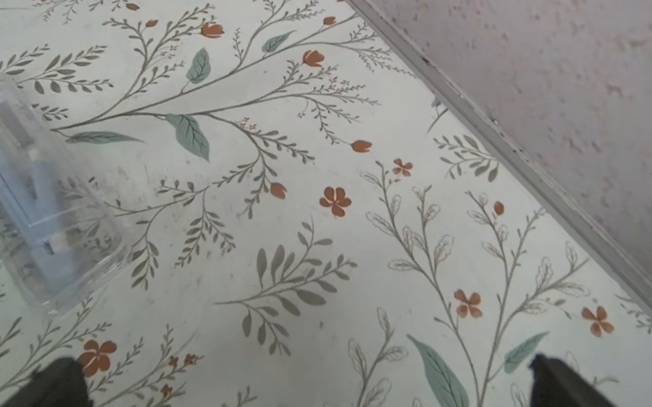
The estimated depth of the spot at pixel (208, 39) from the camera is 306 mm.
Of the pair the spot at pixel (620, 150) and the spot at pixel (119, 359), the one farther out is the spot at pixel (620, 150).
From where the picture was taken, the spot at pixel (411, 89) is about 298 mm away.
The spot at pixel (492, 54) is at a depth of 325 mm.
